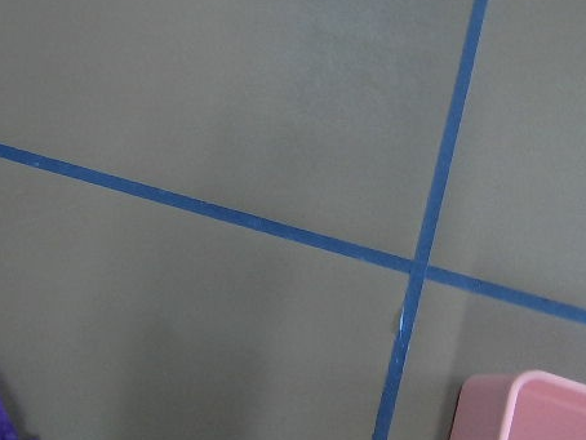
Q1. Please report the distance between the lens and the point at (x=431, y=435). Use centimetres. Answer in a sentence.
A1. The point at (x=431, y=435) lies at roughly 41.2 cm from the camera.

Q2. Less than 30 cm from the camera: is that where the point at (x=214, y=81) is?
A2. Nope

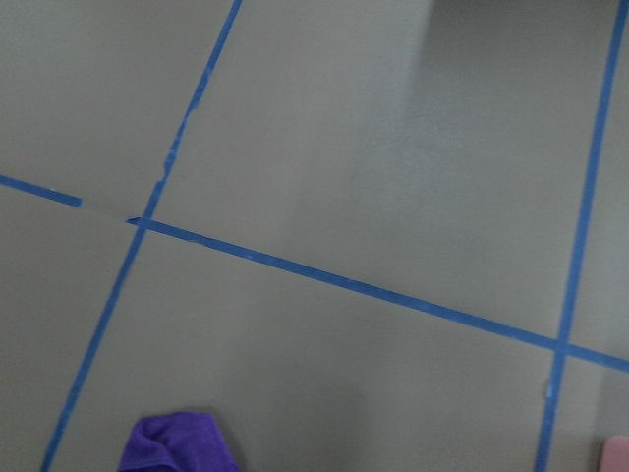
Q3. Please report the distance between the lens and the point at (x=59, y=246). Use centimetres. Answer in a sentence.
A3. The point at (x=59, y=246) lies at roughly 44.6 cm from the camera.

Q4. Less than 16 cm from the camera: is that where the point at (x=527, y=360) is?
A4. Nope

